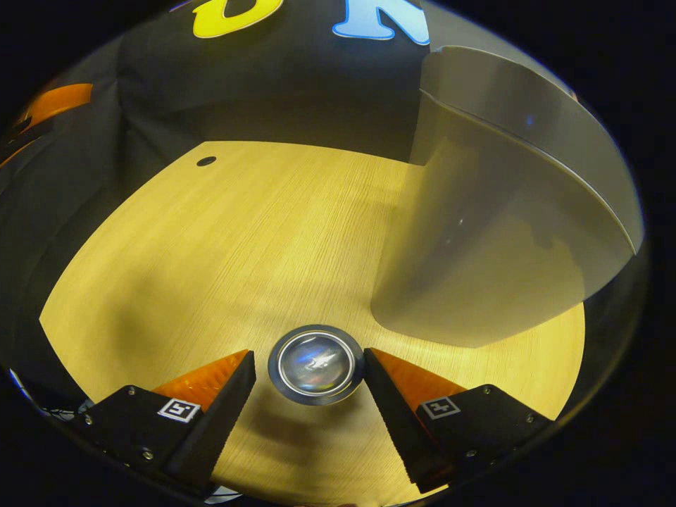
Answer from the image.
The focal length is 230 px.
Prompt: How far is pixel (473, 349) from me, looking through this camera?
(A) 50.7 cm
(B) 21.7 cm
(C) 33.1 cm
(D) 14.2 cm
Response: (B) 21.7 cm

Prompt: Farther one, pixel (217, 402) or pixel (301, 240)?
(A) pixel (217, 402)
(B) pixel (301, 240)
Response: (B) pixel (301, 240)

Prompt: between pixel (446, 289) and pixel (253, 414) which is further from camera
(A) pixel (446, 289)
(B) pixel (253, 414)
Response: (B) pixel (253, 414)

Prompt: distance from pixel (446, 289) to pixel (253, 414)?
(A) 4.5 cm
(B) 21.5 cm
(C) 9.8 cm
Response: (B) 21.5 cm

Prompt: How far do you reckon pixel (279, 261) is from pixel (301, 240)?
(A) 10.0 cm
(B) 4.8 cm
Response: (B) 4.8 cm

